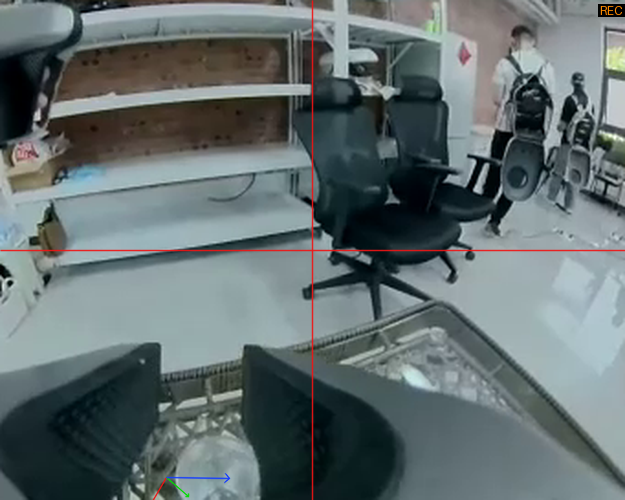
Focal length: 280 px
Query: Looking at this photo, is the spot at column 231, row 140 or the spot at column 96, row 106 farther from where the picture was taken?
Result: That's the spot at column 231, row 140.
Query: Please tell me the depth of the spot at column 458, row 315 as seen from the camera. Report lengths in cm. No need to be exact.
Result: Somewhere near 53 cm.
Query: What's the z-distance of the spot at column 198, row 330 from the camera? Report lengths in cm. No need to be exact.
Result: Roughly 122 cm.
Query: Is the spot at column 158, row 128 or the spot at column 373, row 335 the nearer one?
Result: The spot at column 373, row 335 is closer to the camera.
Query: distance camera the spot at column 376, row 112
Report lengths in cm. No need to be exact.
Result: 244 cm from the camera.
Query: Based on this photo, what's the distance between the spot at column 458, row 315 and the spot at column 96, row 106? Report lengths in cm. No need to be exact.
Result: About 159 cm apart.
